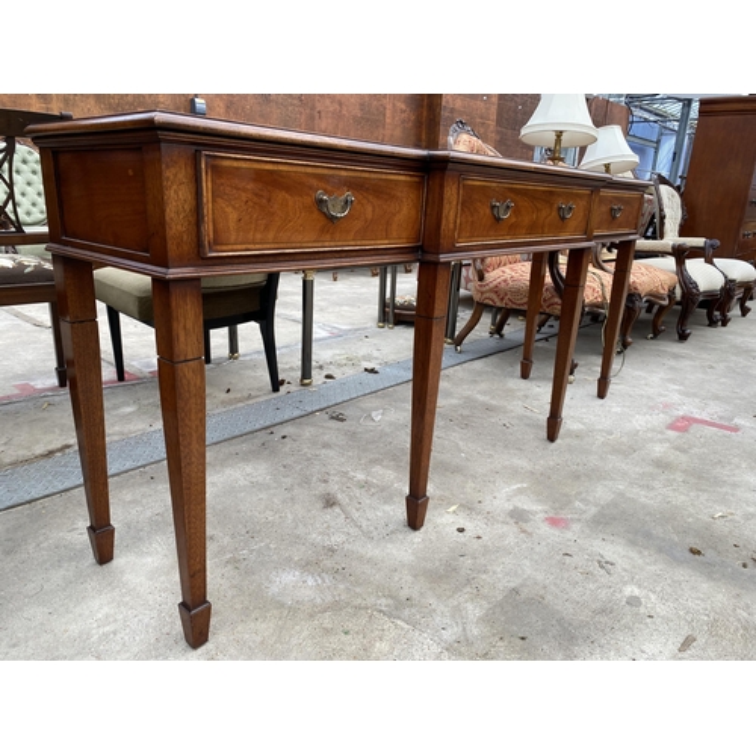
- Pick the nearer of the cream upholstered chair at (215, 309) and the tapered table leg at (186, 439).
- The tapered table leg
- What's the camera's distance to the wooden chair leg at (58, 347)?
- Roughly 236 cm
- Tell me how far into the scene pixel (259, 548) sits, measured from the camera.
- Roughly 165 cm
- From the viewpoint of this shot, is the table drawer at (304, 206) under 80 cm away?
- Nope
